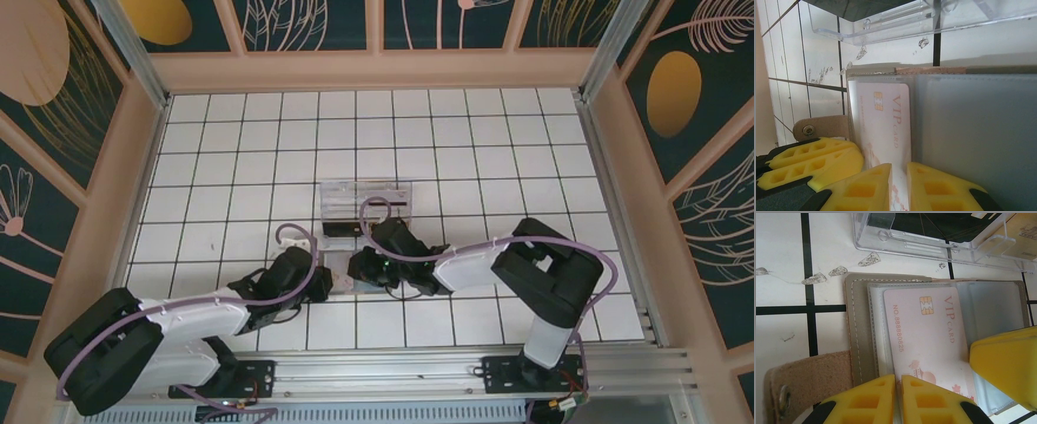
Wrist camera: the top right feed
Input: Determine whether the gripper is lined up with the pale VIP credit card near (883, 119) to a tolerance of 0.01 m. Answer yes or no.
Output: No.
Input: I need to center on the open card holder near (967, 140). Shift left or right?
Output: right
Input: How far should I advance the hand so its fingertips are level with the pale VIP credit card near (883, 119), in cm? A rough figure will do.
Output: 2
